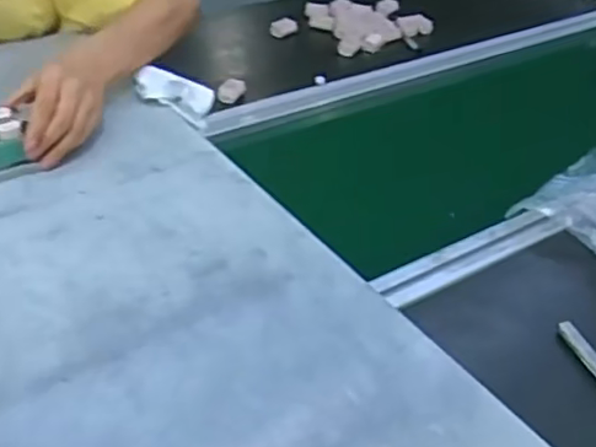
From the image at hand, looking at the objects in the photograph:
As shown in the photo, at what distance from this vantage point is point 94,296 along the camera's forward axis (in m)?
0.592

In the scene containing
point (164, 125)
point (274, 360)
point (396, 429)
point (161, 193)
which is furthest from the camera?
point (164, 125)

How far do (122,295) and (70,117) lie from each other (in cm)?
22.8

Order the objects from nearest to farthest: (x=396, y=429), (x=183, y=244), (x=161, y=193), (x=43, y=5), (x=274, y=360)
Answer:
(x=396, y=429)
(x=274, y=360)
(x=183, y=244)
(x=161, y=193)
(x=43, y=5)

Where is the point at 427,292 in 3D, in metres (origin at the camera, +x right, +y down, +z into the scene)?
(0.121, 0.065, 0.650)

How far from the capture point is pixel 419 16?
113.2 centimetres

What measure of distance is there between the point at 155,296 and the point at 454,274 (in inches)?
10.64

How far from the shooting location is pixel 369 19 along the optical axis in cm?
116.4

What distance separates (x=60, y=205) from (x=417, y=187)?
0.545 meters

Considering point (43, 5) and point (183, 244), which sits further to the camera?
point (43, 5)

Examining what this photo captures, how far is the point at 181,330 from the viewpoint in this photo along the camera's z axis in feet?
1.842

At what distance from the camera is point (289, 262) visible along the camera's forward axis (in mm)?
623

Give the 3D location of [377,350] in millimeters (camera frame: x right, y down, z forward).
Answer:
(63, 100, 548)

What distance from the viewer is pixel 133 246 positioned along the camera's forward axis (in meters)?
0.641

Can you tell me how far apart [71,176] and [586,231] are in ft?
1.694

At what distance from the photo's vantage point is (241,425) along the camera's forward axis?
0.492m

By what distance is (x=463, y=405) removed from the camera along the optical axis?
1.650 ft

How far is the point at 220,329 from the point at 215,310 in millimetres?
22

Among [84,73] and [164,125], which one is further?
[164,125]

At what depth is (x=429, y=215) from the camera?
106.0 centimetres

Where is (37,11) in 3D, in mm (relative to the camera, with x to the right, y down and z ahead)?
(-343, -279, 999)

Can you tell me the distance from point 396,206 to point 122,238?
0.517m

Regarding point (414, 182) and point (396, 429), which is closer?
point (396, 429)
